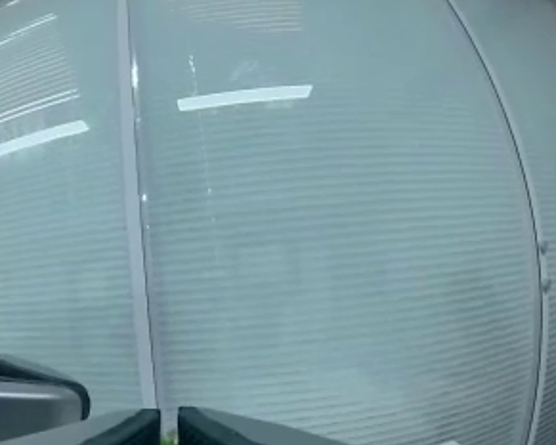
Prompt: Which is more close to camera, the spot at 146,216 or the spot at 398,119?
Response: spot at 146,216

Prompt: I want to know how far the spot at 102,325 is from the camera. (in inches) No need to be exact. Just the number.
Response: 21

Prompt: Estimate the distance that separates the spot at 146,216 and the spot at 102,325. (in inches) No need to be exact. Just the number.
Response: 11

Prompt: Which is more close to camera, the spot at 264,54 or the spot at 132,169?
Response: spot at 132,169

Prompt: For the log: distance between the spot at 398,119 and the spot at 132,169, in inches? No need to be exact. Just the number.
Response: 26

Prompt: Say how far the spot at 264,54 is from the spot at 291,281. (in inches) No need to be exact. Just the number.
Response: 23

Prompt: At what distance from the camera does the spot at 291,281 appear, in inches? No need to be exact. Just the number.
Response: 25

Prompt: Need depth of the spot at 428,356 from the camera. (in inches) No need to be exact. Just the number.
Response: 26

